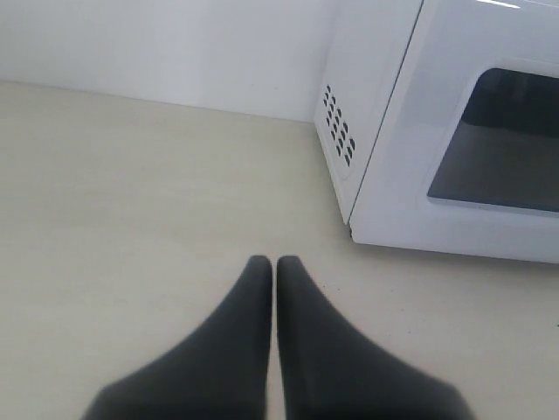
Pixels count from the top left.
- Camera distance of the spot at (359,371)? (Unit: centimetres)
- Somewhere near 6.0 centimetres.
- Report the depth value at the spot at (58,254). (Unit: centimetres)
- Estimated at 37.1 centimetres.
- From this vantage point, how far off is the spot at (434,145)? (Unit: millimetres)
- Maybe 361 millimetres.
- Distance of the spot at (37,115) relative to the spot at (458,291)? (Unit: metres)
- That's roughly 0.545 metres.
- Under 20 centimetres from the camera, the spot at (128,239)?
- no
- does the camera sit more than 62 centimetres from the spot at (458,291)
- no
